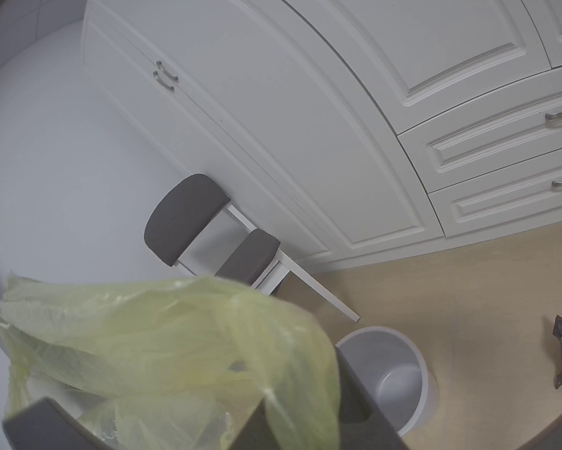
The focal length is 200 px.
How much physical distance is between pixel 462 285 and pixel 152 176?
1336 mm

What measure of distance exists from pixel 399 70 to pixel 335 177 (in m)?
0.32

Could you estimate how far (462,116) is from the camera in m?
0.27

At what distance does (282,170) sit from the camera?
0.62m

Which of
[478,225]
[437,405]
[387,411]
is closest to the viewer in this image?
[437,405]

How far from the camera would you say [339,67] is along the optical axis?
0.34 metres

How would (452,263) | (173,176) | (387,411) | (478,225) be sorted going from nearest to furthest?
(387,411), (478,225), (452,263), (173,176)

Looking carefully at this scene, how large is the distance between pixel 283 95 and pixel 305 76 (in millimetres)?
77

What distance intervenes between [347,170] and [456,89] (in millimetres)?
333

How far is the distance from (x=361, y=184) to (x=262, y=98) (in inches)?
14.11

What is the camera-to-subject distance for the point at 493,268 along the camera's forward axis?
35.3cm

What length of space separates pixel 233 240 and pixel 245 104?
79.8 cm

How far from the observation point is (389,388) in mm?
368

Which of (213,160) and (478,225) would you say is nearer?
(478,225)

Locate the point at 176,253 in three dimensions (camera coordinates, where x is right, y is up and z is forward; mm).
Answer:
(-433, -108, 771)

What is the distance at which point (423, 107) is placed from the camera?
0.31 meters

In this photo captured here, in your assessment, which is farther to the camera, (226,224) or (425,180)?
(226,224)

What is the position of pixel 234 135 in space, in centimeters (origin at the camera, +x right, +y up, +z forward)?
(-15.3, 28.5, 60.6)

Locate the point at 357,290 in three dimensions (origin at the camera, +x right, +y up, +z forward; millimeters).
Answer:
(313, -270, 738)

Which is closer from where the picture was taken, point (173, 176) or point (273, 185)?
point (273, 185)

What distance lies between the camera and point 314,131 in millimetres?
483

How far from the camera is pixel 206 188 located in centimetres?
79.0

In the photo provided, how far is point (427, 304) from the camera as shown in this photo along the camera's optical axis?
0.46m
